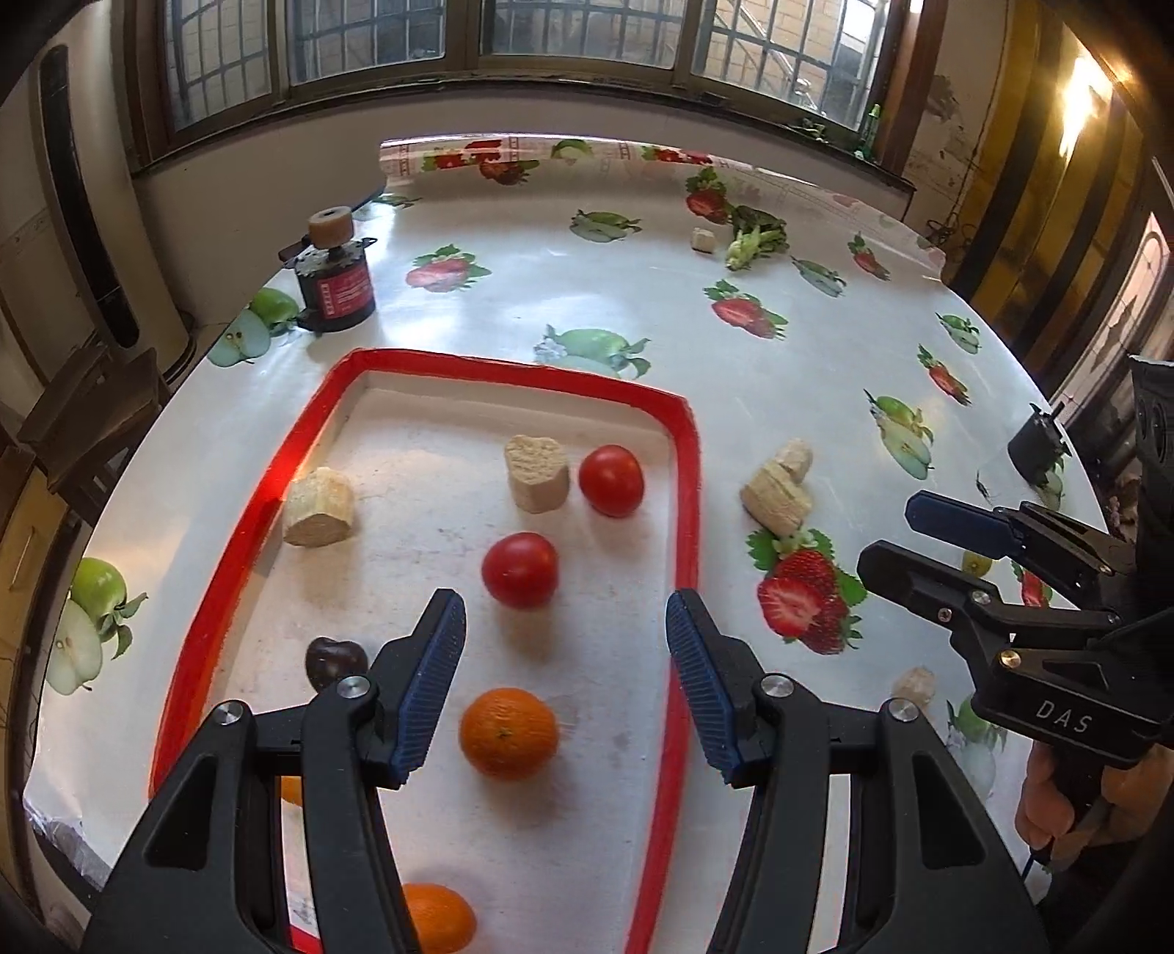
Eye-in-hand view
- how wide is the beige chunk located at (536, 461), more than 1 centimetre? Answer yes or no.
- Yes
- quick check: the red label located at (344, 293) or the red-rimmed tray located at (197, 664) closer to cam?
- The red-rimmed tray
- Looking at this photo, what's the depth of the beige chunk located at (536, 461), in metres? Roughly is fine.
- Around 0.20 metres
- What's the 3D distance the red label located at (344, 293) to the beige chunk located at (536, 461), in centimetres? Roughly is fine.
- Around 21 centimetres
